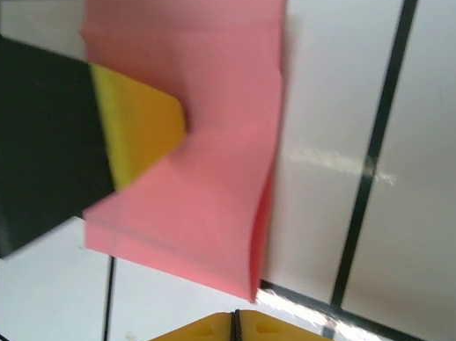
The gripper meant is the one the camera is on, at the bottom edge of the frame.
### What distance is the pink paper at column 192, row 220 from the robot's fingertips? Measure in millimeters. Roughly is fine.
Distance from the claw tips to the pink paper at column 192, row 220 is estimated at 54 mm.

